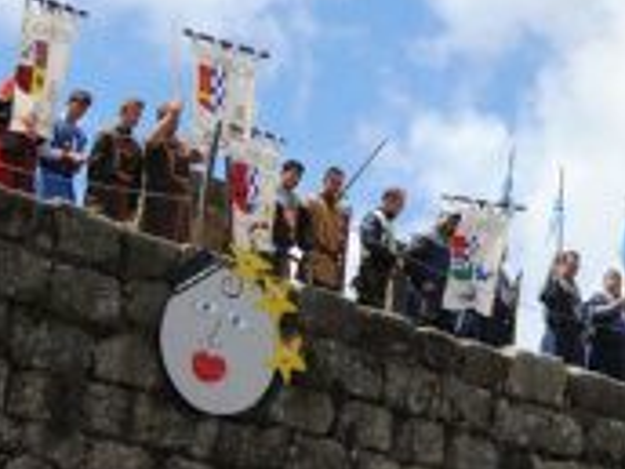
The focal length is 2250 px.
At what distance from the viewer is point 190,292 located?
33.1 feet

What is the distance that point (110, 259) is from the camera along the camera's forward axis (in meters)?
9.82

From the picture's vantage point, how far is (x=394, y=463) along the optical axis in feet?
35.5

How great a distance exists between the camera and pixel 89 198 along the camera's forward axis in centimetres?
1037

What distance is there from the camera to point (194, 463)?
32.8ft

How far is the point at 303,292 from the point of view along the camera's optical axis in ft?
34.4

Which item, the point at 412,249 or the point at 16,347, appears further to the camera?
the point at 412,249

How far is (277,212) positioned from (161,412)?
1364 mm

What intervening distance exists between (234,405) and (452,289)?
6.17 ft

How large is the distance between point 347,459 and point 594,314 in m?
2.47

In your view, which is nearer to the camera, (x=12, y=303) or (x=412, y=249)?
(x=12, y=303)

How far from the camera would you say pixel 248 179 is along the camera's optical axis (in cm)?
1072

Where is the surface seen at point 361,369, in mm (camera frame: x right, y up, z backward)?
(234, -634, -10720)

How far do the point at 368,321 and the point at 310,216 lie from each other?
0.65 metres

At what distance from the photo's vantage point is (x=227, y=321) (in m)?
10.2

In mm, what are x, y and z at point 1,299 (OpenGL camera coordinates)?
(-1254, -262, -9395)

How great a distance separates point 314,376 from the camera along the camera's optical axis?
34.5 feet

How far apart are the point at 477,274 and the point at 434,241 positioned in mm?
319

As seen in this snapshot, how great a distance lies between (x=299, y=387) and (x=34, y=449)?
4.79 ft

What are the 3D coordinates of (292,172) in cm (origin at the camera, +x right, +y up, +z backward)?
(-10, 30, -1106)
